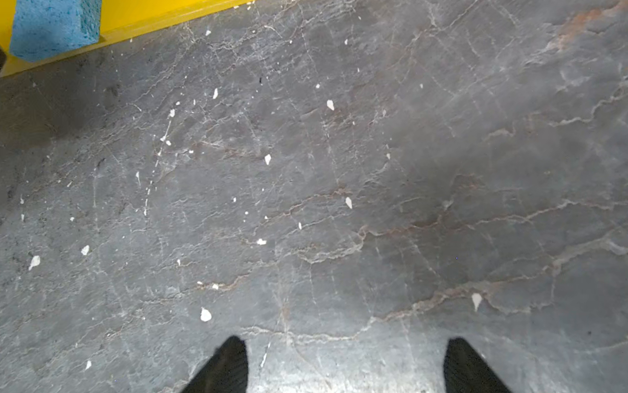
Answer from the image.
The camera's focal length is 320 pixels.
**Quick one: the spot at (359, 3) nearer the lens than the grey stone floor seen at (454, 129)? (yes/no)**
no

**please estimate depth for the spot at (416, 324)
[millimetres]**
165 mm

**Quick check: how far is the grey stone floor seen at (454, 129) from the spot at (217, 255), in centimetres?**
15.8 cm

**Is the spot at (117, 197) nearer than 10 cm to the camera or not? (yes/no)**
no

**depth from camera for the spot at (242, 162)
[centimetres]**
21.2 cm

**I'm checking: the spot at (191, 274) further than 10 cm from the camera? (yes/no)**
yes

